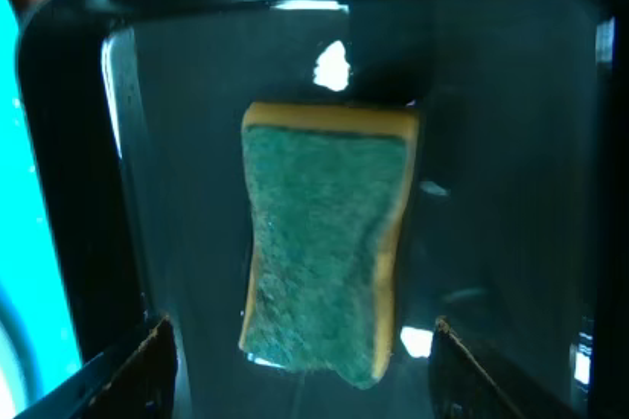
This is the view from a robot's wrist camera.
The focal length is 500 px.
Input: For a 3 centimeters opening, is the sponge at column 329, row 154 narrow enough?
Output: no
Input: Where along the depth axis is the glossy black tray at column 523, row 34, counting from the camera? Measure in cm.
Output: 15.8
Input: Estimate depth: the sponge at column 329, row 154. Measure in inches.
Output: 6.0
